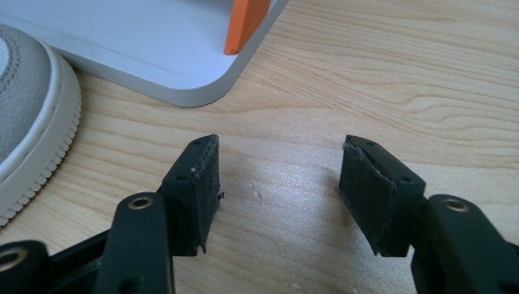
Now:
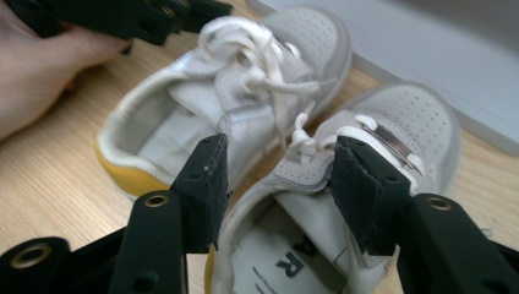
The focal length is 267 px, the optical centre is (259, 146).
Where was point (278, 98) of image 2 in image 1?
out of view
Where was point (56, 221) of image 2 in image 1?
out of view
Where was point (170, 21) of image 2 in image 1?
moved
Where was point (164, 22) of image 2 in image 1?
moved
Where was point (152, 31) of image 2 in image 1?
moved
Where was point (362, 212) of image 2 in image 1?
on the gripper
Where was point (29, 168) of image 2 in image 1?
out of view
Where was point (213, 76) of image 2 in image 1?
out of view
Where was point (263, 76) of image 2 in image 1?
out of view
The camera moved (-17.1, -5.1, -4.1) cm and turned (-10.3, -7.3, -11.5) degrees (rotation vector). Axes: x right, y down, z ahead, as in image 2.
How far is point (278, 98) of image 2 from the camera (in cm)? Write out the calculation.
In image 1: out of view, so can't triangulate
Depth by eye ≈ 10.1 cm
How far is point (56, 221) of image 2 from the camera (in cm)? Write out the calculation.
In image 1: out of view, so can't triangulate
Depth by eye ≈ 16.0 cm
